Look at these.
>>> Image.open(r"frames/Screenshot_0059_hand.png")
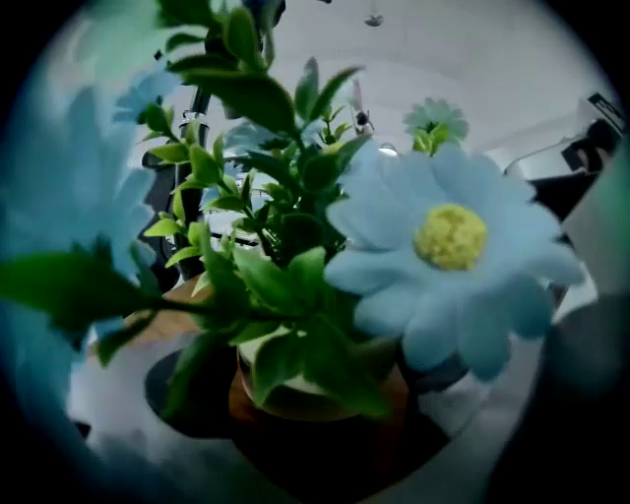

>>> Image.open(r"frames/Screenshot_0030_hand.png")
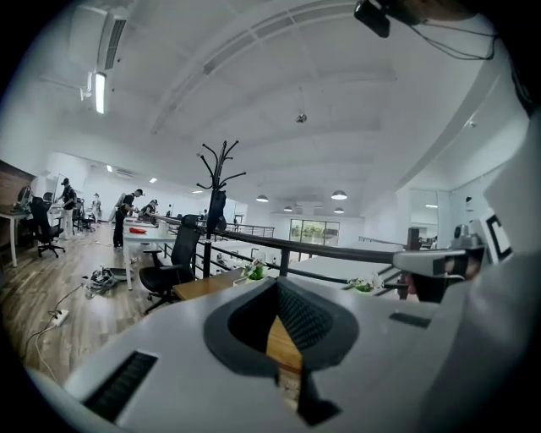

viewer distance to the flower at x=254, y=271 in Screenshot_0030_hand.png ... 0.66 metres.
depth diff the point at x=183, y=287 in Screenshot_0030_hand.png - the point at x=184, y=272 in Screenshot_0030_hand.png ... -0.62 metres.
